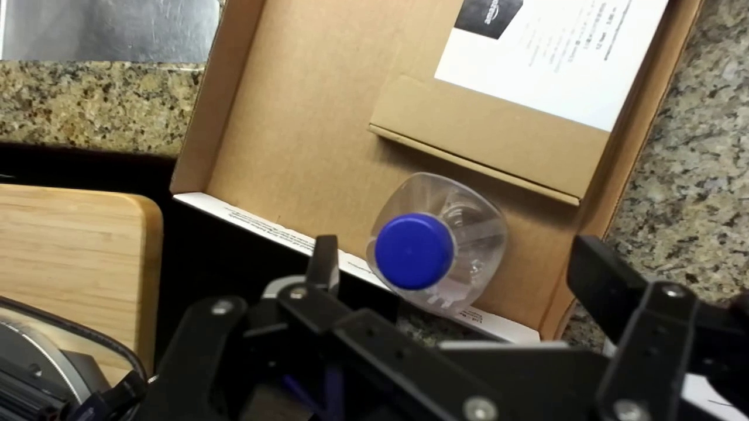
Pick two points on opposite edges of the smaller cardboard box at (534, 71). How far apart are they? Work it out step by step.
Actual size ≈ 16.1 cm
Endpoints: (407, 25), (624, 104)
Size in the image = √((624 - 407)² + (104 - 25)²) = 231 px
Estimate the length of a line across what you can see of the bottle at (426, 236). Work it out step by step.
Actual size ≈ 6.2 cm
Endpoints: (383, 207), (490, 279)
Size in the image = √((490 - 383)² + (279 - 207)²) = 129 px
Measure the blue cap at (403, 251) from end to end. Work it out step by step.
Actual size ≈ 3.0 cm
Endpoints: (374, 251), (453, 251)
Size in the image = 453 - 374 = 79 px
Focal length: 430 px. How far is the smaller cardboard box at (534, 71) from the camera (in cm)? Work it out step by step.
Distance = focal length · actual size / size in the image = 430 · 16.1 / 231 = 30.0 cm
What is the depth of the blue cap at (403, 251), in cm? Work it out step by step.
Distance = focal length · actual size / size in the image = 430 · 3.0 / 79 = 16.3 cm
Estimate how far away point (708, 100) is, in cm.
29.5
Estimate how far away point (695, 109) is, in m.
0.297
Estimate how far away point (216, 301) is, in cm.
10.7
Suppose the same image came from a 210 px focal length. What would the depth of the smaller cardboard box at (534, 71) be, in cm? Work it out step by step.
Distance = focal length · actual size / size in the image = 210 · 16.1 / 231 = 14.6 cm
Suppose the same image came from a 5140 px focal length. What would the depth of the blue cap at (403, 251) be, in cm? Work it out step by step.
Distance = focal length · actual size / size in the image = 5140 · 3.0 / 79 = 195.2 cm
